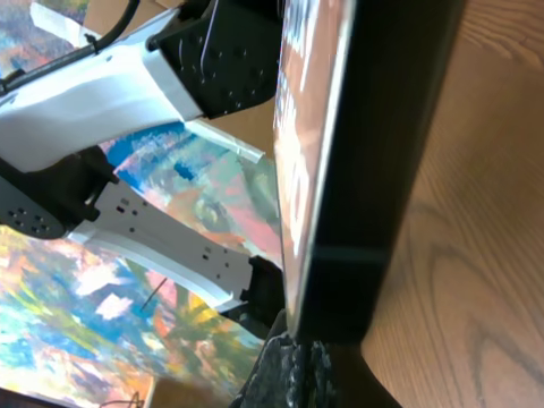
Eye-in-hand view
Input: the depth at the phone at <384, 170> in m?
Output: 0.052 m
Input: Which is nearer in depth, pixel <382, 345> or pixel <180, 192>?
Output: pixel <382, 345>
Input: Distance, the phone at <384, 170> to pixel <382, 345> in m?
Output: 0.419 m
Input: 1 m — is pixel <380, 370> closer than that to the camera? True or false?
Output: true
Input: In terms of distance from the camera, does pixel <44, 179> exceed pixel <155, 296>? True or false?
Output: false
